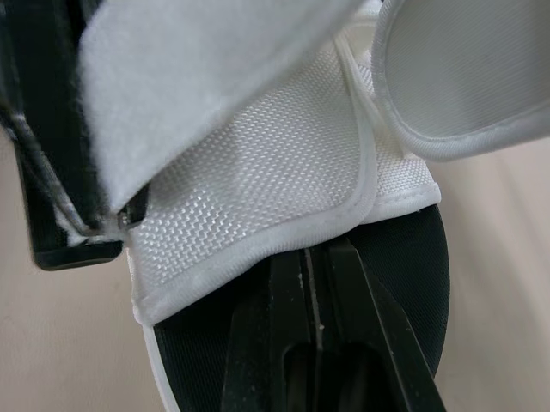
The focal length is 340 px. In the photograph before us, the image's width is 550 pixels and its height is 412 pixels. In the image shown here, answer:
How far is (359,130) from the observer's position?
94mm

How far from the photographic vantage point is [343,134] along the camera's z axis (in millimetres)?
91

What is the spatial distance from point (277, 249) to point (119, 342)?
0.067 meters

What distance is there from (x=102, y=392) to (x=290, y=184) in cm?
8.1

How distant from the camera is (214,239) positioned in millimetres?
68

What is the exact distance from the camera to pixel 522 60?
62mm

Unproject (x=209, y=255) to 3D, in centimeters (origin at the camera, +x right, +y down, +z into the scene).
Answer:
(-1.3, 1.0, 6.8)

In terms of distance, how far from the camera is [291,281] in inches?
2.54

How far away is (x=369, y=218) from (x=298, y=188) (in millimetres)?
26

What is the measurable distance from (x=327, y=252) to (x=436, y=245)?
0.190 feet

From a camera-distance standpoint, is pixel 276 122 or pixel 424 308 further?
pixel 424 308

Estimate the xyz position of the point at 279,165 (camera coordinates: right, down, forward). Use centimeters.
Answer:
(0.1, -0.9, 7.7)

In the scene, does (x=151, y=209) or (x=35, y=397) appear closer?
(x=151, y=209)

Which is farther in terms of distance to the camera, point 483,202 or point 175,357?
point 483,202

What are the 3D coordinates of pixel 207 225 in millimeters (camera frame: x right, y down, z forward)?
(-14, 4, 69)

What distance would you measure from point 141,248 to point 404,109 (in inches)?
2.92

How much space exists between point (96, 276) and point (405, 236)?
0.100 m

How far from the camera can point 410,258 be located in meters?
0.105

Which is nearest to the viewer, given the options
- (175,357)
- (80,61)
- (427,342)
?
(80,61)

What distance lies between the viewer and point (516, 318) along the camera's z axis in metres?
0.134

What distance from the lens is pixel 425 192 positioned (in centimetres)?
10.2

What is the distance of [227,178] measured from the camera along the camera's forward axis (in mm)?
72

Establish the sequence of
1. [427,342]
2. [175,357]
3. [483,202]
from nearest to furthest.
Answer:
[175,357] < [427,342] < [483,202]
